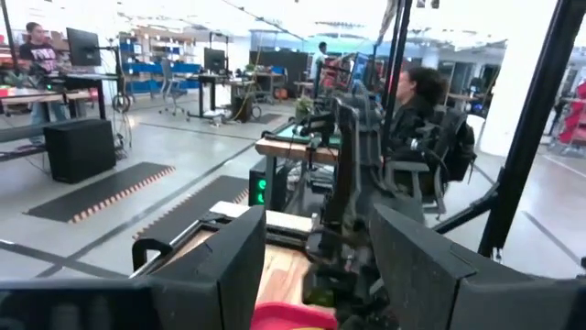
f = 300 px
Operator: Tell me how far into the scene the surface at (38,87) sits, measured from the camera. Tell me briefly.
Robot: Roughly 2.97 m.
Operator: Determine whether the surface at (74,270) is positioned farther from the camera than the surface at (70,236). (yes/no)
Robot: No
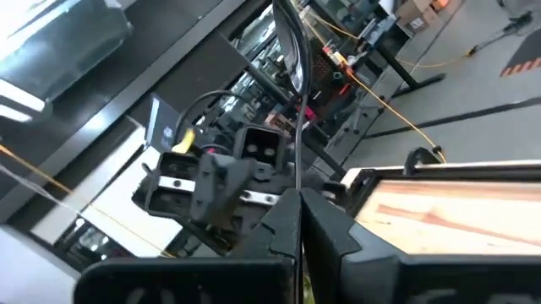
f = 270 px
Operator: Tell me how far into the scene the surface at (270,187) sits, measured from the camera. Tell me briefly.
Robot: Roughly 0.26 m.
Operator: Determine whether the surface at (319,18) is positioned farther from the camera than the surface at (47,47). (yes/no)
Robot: Yes
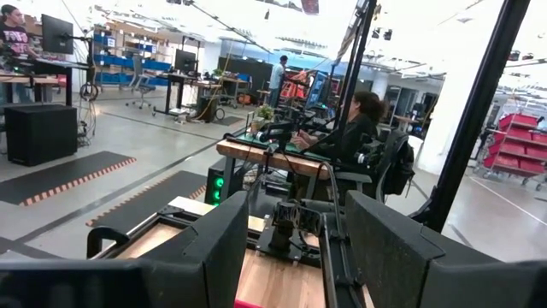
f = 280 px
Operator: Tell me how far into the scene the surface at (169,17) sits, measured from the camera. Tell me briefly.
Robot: Roughly 5.80 m.
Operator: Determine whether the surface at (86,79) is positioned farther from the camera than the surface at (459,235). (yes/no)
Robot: Yes
